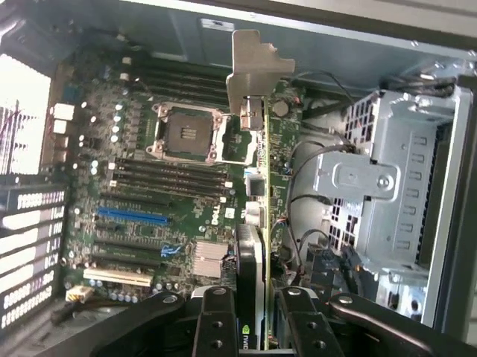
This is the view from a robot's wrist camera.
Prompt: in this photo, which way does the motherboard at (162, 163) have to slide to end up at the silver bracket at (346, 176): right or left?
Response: right

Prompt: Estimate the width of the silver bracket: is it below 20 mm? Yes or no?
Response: no

